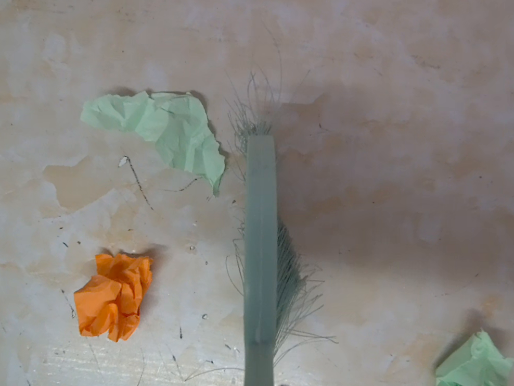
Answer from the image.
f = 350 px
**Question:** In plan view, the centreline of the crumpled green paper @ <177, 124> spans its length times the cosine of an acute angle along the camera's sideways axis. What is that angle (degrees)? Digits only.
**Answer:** 27

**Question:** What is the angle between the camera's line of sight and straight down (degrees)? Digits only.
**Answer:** 4

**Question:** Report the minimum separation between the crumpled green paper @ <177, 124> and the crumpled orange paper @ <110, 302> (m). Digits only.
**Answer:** 0.051

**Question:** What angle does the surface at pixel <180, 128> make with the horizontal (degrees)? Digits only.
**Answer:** 1

